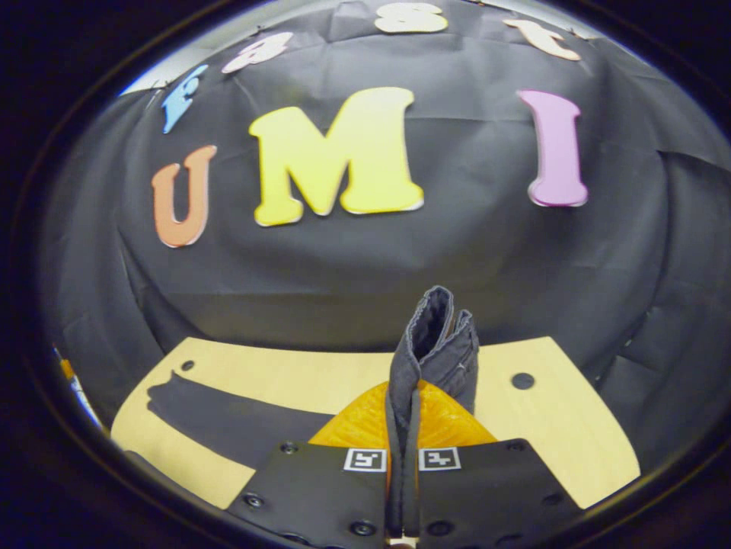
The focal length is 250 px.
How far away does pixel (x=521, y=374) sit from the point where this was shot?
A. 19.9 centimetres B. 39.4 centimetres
B.

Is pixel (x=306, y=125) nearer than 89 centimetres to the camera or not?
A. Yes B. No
A.

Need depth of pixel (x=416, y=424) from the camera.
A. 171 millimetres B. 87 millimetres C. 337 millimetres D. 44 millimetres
B.

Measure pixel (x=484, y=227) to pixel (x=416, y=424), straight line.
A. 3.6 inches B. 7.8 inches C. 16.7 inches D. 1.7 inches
C.

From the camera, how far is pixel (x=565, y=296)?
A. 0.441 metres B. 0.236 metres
A.

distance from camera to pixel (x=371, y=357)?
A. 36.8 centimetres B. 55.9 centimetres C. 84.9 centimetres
B.

